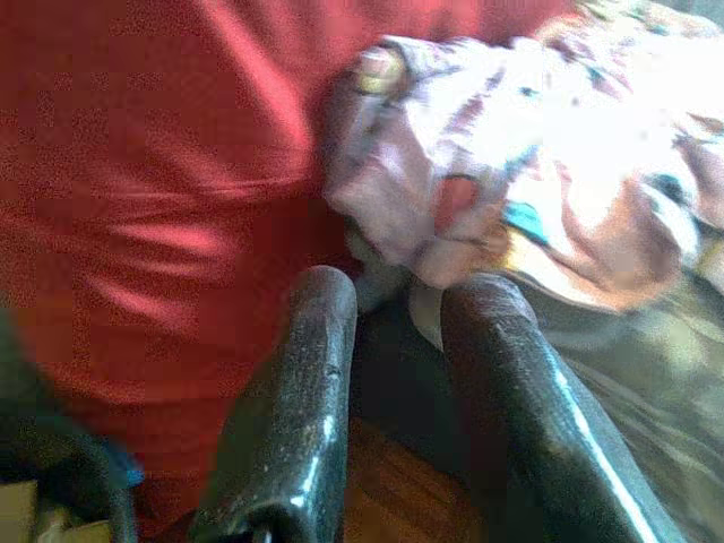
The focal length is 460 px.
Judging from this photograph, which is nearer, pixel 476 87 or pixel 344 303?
pixel 344 303

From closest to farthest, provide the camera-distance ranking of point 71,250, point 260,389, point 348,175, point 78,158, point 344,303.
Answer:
point 260,389, point 344,303, point 78,158, point 71,250, point 348,175

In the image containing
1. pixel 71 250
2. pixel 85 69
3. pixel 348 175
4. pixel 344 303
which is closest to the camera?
pixel 344 303

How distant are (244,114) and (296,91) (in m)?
0.058

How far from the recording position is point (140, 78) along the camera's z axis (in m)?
0.227

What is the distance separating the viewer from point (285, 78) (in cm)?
30.8

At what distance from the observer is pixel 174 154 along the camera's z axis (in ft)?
0.893

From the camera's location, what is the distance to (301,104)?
1.141 feet

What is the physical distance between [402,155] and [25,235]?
0.934ft

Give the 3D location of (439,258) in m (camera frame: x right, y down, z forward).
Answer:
(0.079, -0.014, 0.455)

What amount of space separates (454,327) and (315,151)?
0.334 meters

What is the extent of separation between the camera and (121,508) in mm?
361

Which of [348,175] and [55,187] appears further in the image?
[348,175]

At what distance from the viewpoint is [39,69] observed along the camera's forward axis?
0.208 m

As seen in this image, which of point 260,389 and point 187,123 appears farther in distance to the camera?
point 187,123

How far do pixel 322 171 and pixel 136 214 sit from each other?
0.589 feet

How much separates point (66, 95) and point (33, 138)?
3.2 cm

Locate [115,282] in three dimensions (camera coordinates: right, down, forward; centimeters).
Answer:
(-17.4, 0.7, 32.1)

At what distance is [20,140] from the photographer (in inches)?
9.03

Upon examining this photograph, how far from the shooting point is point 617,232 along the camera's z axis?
0.395m

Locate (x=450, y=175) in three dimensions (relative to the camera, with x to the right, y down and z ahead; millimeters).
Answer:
(83, -89, 417)

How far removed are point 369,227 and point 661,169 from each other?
0.891ft

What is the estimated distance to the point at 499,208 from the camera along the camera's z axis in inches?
15.97
